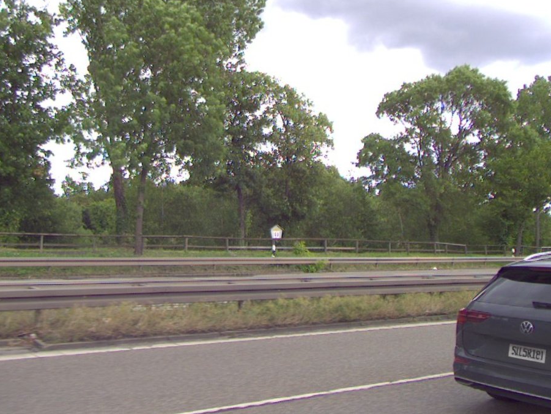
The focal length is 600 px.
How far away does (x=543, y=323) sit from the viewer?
14.0 feet

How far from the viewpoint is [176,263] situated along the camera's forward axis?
85.0 ft

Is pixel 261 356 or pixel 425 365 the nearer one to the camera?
pixel 425 365

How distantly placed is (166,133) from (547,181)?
101ft

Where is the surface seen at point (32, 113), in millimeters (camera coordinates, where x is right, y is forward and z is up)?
(-11715, 27898, 4370)

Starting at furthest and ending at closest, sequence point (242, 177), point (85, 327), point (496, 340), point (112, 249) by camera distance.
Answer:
point (242, 177) > point (112, 249) > point (85, 327) > point (496, 340)

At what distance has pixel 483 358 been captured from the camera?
439cm

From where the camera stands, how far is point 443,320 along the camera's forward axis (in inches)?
186

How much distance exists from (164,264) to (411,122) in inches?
1191

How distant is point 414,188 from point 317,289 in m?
37.1

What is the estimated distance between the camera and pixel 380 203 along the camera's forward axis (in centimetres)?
5980

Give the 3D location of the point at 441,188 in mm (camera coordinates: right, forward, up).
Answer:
(12853, 50792, 1299)

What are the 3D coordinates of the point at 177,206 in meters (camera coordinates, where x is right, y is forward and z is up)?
(-6.37, 38.43, 0.03)

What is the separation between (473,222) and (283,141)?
31986mm

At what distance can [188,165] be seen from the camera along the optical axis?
1395 inches

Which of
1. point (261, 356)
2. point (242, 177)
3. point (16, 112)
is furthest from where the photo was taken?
point (242, 177)

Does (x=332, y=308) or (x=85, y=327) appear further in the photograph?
(x=332, y=308)

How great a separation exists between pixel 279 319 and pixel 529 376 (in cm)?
682

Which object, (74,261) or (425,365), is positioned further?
(74,261)

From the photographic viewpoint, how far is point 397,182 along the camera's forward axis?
4846 cm

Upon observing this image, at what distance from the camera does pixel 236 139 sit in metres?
39.0

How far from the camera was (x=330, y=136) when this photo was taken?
1553 inches

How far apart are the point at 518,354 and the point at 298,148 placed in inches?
1322
